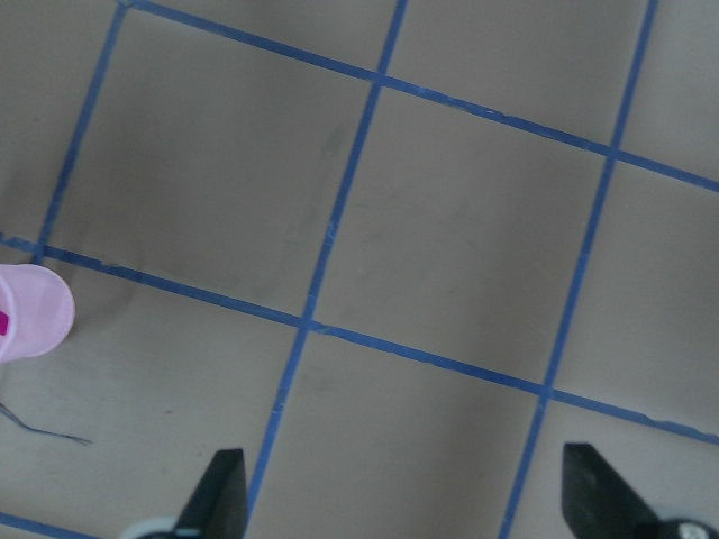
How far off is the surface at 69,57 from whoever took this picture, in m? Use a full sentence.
The camera is separated from the surface at 69,57 by 0.469 m.
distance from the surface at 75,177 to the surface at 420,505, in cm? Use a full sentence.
The actual distance between the surface at 75,177 and the surface at 420,505 is close to 43.5 cm.
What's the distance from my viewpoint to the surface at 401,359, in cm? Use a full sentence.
The surface at 401,359 lies at roughly 48.7 cm from the camera.
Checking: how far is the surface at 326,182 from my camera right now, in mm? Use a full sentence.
From where the picture was taken, the surface at 326,182 is about 484 mm away.
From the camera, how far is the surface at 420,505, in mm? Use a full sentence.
The distance from the camera to the surface at 420,505 is 487 mm.
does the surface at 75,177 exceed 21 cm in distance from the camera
yes
